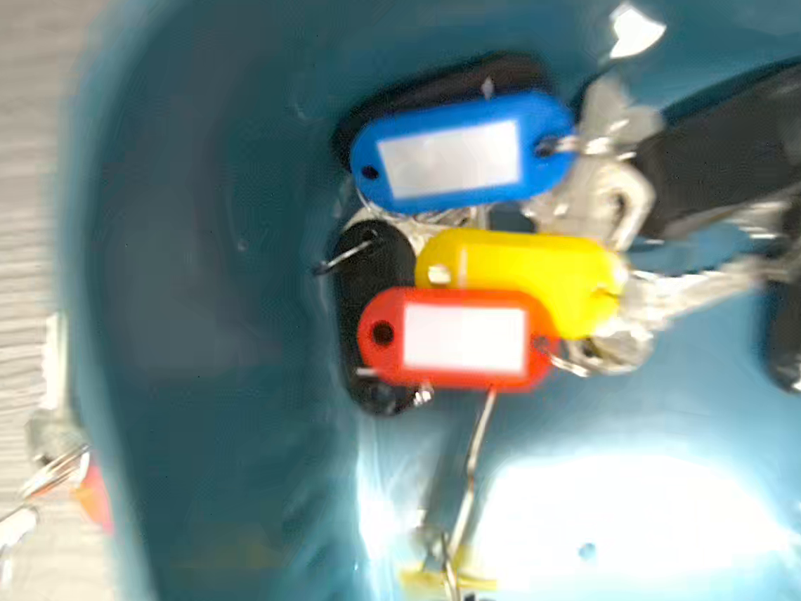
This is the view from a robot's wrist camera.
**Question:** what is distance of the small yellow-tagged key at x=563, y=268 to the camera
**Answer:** 0.096 m.

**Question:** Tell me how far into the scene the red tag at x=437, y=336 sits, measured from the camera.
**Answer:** 0.096 m.

